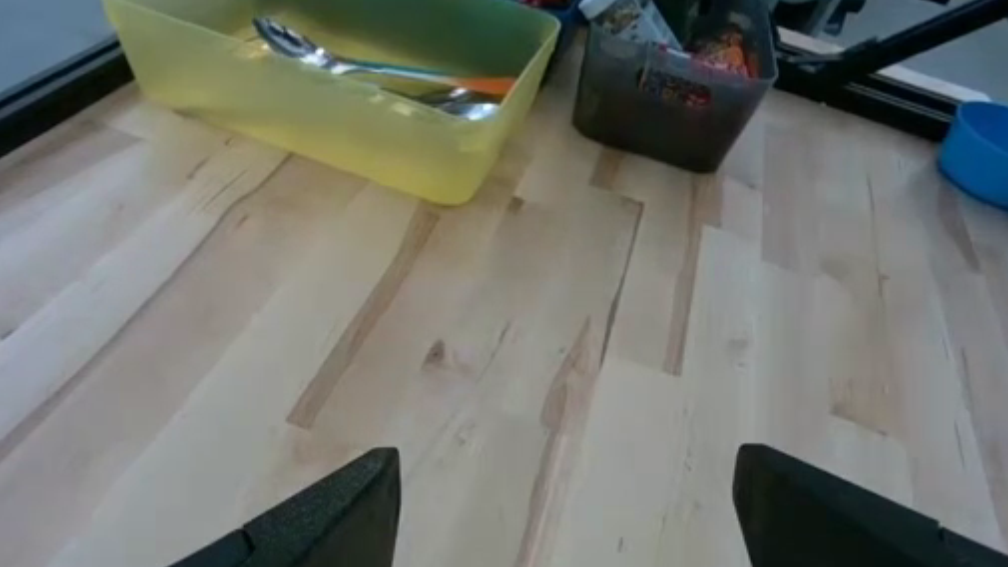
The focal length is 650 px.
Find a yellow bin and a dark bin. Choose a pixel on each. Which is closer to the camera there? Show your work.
Yellow bin: pixel (208, 66), depth: about 38.5 cm
Dark bin: pixel (677, 132), depth: about 48.2 cm
Comparison: 38.5 < 48.2
Closer: yellow bin
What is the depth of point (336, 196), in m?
0.40
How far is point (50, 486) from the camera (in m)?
0.25
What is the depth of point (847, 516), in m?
0.08
